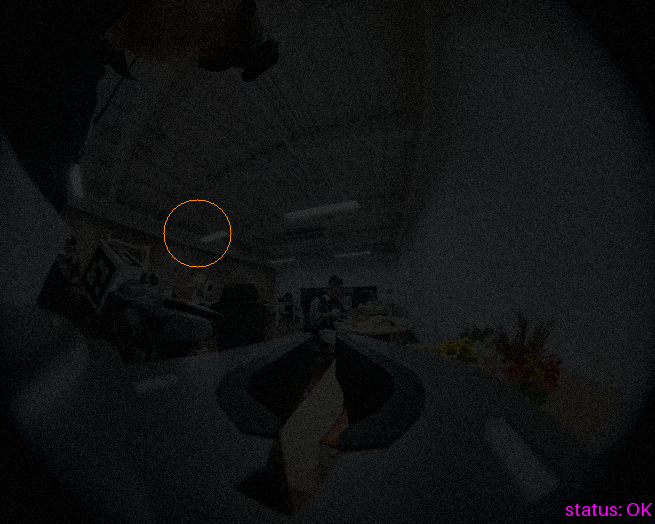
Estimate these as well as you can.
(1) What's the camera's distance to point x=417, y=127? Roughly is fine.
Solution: approximately 1.2 m
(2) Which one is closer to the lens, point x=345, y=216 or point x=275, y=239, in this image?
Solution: point x=345, y=216
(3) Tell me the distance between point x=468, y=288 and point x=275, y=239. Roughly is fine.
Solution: approximately 5.0 m
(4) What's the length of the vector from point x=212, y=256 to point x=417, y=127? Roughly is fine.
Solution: approximately 6.0 m
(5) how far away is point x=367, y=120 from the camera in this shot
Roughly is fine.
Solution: approximately 1.4 m
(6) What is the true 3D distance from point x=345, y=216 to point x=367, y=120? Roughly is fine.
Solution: approximately 1.9 m
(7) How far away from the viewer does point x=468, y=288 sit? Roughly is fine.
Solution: approximately 1.1 m
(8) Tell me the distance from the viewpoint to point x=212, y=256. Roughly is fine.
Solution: approximately 4.5 m
